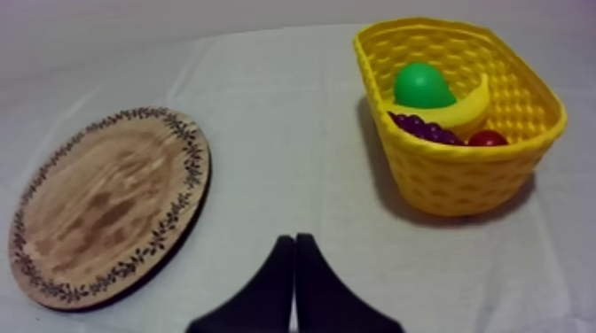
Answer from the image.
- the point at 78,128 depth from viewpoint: 46.2 centimeters
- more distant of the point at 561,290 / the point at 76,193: the point at 76,193
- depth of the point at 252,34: 59.0 centimeters
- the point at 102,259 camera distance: 29.4 centimeters
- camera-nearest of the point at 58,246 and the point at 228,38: the point at 58,246
